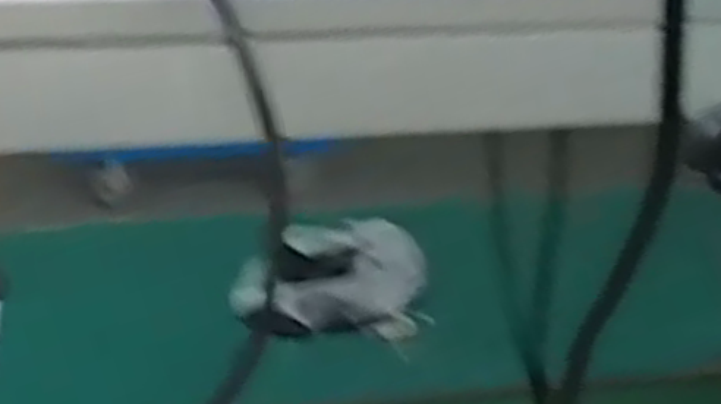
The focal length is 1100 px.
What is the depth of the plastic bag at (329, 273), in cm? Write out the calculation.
Endpoints: (234, 281), (428, 281)
Actual span ≈ 19.9 cm
Span in pixels = 428 − 234 = 194 px
Depth = focal length × actual span / span in pixels = 1100 × 19.9 / 194 = 112.8 cm
